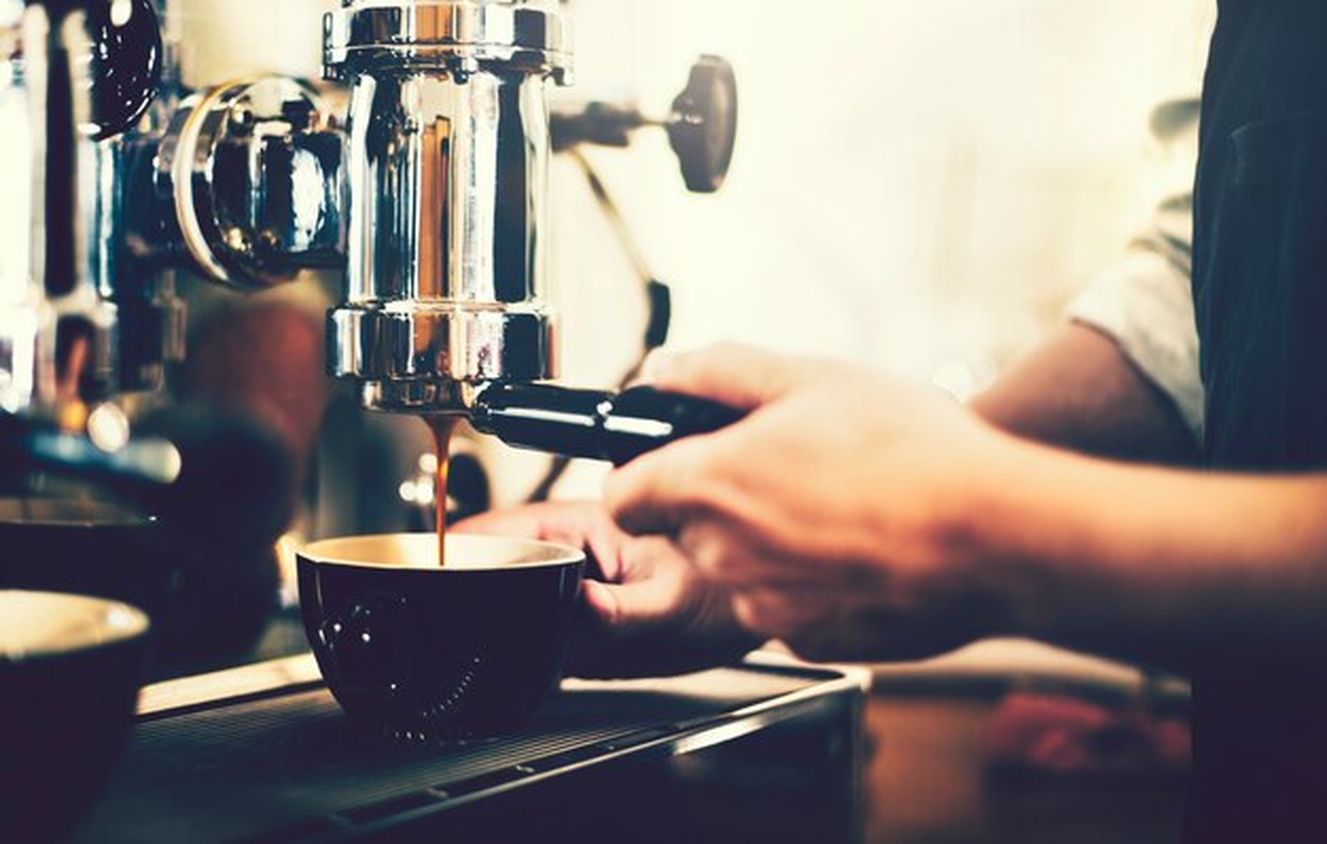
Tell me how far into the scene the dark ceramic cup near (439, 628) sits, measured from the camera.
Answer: around 0.695 metres
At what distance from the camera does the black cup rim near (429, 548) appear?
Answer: around 0.784 metres
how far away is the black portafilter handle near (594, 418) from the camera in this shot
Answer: around 0.691 metres
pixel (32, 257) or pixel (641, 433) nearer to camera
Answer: pixel (641, 433)
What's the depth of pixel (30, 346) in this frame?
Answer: around 0.810 metres
